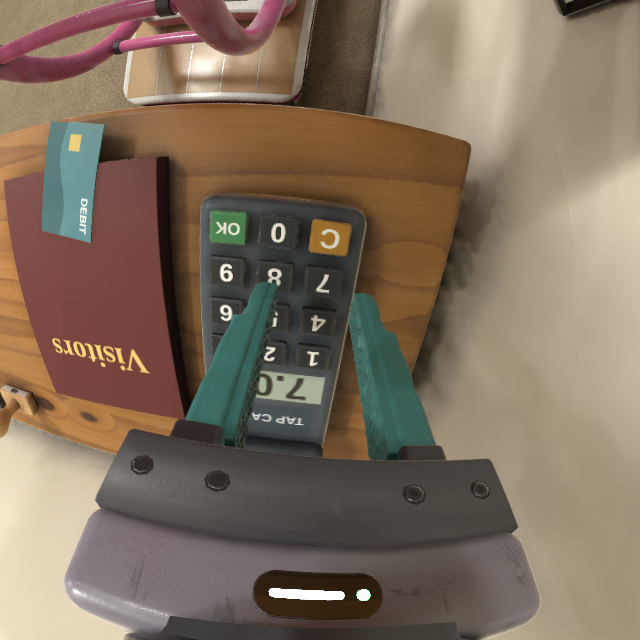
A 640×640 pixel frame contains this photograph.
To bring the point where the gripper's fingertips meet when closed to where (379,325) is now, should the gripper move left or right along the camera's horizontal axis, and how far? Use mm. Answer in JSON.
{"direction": "right", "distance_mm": 28}

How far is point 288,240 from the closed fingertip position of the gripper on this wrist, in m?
0.040

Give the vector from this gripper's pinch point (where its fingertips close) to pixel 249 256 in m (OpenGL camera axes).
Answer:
(-0.038, 0.028, -0.020)

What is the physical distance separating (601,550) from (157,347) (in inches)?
11.88

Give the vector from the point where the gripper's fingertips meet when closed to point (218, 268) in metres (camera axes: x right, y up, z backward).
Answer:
(-0.057, 0.022, -0.018)

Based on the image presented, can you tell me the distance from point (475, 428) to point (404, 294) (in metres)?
0.112

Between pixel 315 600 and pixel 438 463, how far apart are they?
1.53 inches

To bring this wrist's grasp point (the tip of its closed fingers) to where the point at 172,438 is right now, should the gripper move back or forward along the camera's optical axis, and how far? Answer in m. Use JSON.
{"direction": "back", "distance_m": 0.109}

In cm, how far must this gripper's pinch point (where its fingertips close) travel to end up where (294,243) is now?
3.8

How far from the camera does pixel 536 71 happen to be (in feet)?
0.458

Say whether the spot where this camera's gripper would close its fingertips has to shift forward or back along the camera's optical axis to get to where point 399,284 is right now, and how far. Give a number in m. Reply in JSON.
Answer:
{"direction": "forward", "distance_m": 0.065}

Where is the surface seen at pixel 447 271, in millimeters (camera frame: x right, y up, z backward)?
(120, 46, -292)

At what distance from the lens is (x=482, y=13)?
18.8 cm

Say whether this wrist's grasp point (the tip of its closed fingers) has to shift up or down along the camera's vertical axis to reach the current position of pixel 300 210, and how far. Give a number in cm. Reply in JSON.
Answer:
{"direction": "up", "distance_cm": 5.2}

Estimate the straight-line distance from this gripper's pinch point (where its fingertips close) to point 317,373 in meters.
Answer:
0.076

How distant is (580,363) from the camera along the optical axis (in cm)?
12.1

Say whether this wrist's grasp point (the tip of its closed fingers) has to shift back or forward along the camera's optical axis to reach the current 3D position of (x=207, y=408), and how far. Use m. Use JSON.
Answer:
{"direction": "back", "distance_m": 0.087}

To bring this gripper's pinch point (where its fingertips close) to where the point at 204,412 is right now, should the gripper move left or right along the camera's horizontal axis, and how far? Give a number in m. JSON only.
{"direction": "left", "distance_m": 0.027}

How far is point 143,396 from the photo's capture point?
0.854 ft

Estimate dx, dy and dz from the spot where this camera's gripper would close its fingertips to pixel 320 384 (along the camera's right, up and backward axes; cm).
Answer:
(0.3, -5.5, -6.4)
